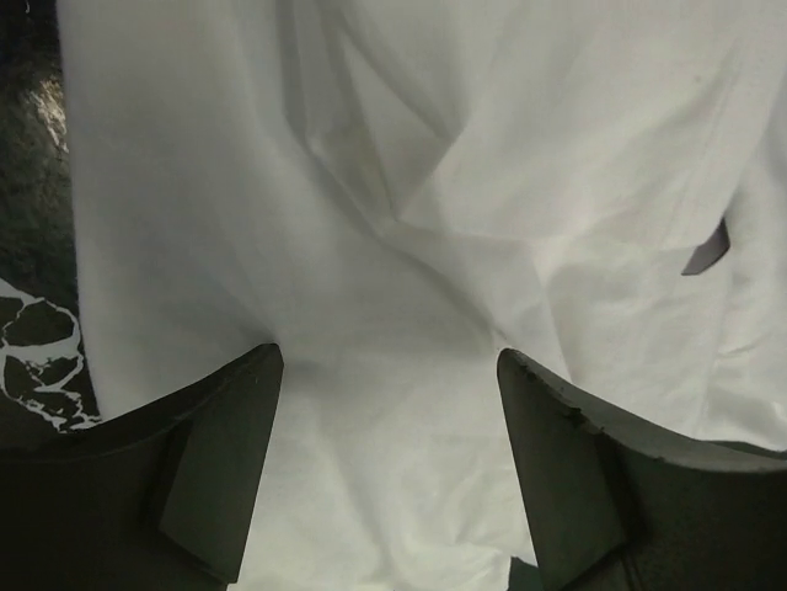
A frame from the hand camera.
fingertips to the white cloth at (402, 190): 52mm
